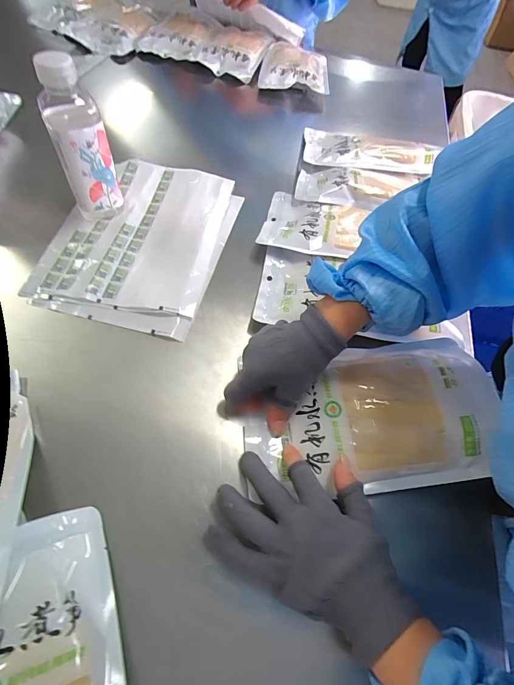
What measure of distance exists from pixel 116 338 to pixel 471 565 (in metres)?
0.45

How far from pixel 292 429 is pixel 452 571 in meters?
0.22

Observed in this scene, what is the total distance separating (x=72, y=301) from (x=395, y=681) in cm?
45.8

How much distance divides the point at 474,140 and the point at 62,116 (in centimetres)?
43.4

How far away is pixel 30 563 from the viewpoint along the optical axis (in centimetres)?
25.2

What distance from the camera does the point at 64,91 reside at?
0.37 metres

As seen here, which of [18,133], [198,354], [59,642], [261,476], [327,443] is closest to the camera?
[59,642]

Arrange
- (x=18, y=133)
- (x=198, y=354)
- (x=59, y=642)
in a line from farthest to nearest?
1. (x=18, y=133)
2. (x=198, y=354)
3. (x=59, y=642)

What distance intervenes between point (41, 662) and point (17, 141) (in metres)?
0.75

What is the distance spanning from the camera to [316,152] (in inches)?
24.89

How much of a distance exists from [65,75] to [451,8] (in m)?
2.37

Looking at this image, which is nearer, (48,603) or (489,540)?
(48,603)

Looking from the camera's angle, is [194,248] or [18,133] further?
[18,133]

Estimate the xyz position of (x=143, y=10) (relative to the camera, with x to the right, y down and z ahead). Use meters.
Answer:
(-0.288, -0.846, 0.862)

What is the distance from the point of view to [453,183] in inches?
10.26

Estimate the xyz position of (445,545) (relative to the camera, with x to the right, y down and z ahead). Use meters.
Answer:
(0.199, 0.214, 0.357)

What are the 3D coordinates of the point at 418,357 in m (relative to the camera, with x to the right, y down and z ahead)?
(0.179, 0.017, 0.376)

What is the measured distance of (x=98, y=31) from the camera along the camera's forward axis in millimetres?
788

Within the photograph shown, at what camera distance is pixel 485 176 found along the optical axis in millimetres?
232

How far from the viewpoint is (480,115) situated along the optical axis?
0.89 meters

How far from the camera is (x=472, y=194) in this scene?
244 mm

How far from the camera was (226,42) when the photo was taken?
83.3 centimetres
